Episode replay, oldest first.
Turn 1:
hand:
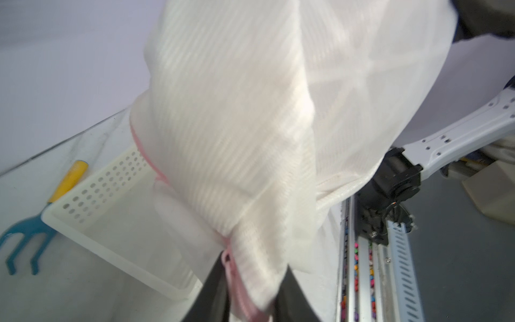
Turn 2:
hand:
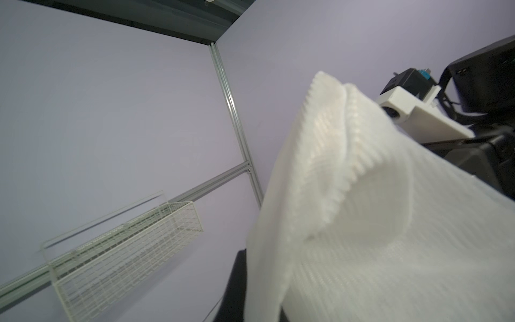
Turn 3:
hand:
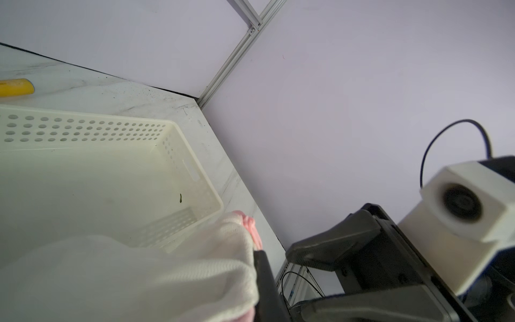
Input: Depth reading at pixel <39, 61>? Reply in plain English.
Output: The range from the camera to pixel <39, 61> is 38.9 cm.
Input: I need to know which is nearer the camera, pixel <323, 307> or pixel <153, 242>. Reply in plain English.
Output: Depth-wise, of pixel <323, 307> and pixel <153, 242>, the nearer is pixel <323, 307>.
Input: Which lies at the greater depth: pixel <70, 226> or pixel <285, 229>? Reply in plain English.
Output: From the camera's viewpoint, the farther of pixel <70, 226> and pixel <285, 229> is pixel <285, 229>.
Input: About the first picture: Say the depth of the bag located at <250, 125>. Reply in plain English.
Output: In camera coordinates, the bag located at <250, 125> has a depth of 5.7 cm.
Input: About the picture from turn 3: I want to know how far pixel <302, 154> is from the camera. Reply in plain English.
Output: The distance between the lens and pixel <302, 154> is 66.0 cm.
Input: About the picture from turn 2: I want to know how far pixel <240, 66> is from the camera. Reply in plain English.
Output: The camera sees pixel <240, 66> at a depth of 78.5 cm.
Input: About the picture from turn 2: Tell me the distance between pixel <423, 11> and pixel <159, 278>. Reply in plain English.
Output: The distance separating pixel <423, 11> and pixel <159, 278> is roughly 97.5 cm.
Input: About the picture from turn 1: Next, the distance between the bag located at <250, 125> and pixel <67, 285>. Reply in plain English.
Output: The distance separating the bag located at <250, 125> and pixel <67, 285> is roughly 41.8 cm.
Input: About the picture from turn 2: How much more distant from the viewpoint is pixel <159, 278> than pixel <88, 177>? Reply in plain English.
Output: The additional distance from the camera to pixel <159, 278>, beyond pixel <88, 177>, is 8.0 cm.
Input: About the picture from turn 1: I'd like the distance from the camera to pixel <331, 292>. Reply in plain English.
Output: The scene depth at pixel <331, 292> is 33.3 cm.
